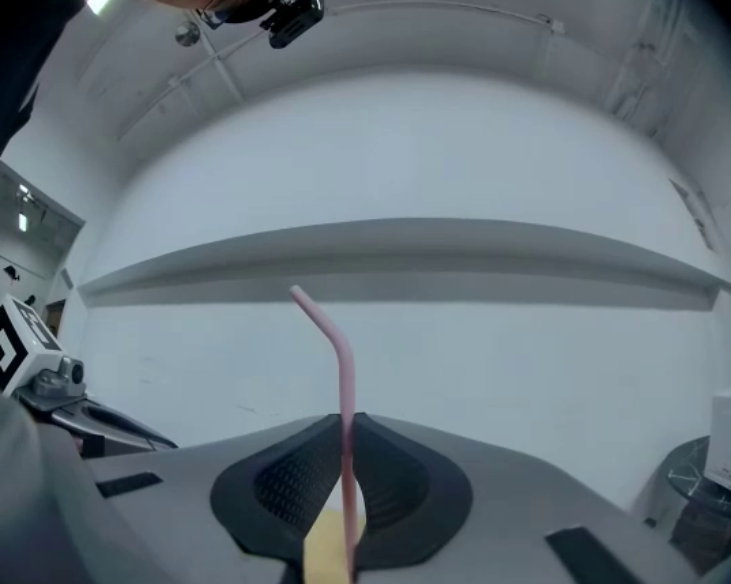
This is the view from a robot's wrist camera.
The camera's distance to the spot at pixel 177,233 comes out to 24.0 inches.
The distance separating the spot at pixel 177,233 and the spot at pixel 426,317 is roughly 36.9 inches.
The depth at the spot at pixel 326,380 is 20.0 inches.
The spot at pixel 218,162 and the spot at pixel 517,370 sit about 54.8 inches from each other.
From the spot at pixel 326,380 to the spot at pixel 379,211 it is 17.9 inches.
